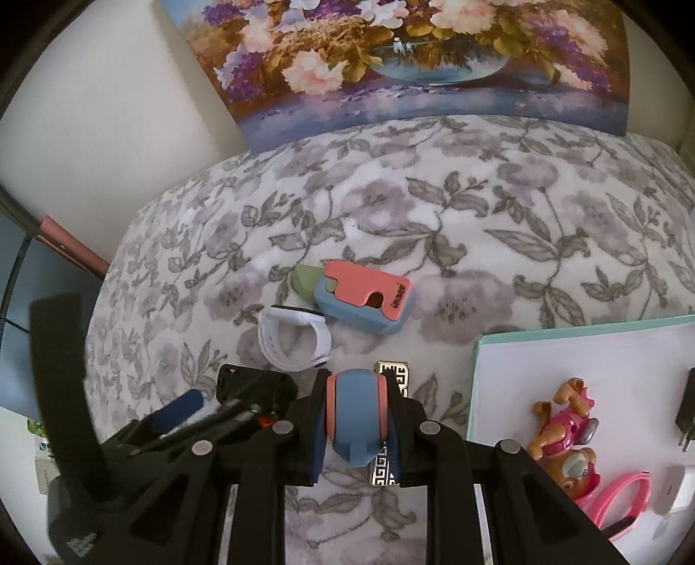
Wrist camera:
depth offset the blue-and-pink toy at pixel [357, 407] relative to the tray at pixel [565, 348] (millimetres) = -41
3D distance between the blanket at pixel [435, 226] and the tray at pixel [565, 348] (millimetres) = 139
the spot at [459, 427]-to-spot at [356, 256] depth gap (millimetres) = 73
